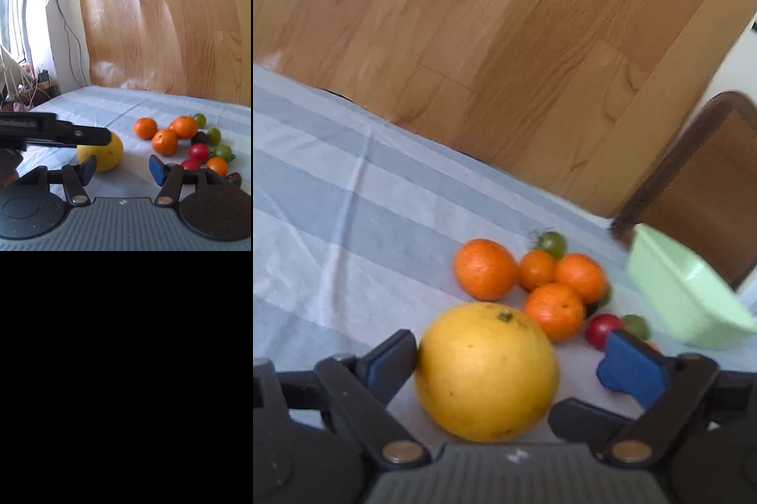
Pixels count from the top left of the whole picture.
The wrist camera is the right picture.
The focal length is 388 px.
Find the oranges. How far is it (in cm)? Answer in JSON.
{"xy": [554, 310], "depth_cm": 24.0}
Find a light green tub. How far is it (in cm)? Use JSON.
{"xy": [689, 299], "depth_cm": 36.1}
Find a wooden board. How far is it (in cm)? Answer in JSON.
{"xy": [482, 18], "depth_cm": 40.1}
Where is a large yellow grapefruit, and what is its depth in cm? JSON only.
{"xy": [487, 372], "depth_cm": 13.2}
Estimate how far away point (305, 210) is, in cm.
21.1
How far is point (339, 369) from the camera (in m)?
0.09
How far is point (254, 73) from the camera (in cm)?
31.4
